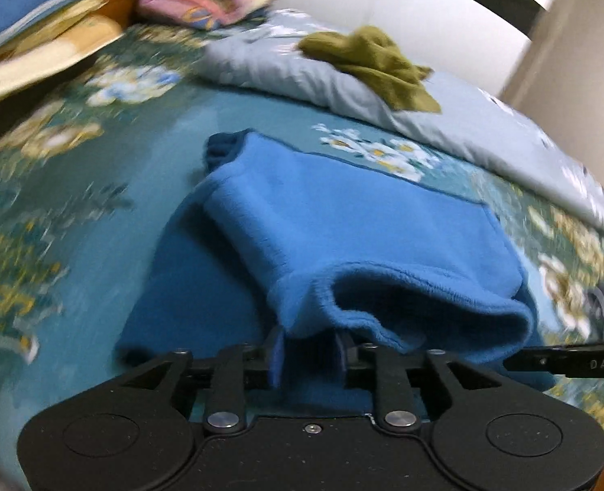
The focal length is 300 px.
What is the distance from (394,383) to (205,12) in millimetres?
1116

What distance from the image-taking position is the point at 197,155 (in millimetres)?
346

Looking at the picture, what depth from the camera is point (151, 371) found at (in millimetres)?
82

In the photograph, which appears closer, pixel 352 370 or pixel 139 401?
pixel 139 401

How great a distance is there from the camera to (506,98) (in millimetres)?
2655

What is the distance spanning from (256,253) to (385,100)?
18.07 inches

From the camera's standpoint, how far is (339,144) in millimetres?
454

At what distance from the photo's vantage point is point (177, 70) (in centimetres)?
52.2

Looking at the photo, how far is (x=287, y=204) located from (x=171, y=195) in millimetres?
134

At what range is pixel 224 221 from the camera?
0.20m

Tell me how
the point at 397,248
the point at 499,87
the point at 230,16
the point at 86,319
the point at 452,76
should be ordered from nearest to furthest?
the point at 86,319, the point at 397,248, the point at 230,16, the point at 452,76, the point at 499,87

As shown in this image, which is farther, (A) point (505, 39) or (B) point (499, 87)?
(B) point (499, 87)

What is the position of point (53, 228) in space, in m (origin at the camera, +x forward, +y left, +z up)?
(0.222, 0.243, 0.020)

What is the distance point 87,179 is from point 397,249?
333 millimetres

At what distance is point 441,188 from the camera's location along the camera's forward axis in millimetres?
446

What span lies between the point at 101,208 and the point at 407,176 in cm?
41.2

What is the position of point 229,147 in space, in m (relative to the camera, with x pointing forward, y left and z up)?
(0.274, 0.069, 0.094)

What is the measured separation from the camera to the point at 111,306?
197 millimetres

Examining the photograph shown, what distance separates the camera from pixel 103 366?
0.545ft

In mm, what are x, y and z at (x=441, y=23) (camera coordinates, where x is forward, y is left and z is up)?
(1303, -805, 1336)

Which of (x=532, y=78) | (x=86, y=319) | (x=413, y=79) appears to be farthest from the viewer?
(x=532, y=78)

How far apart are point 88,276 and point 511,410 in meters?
0.28

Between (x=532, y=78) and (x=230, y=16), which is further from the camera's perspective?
(x=532, y=78)
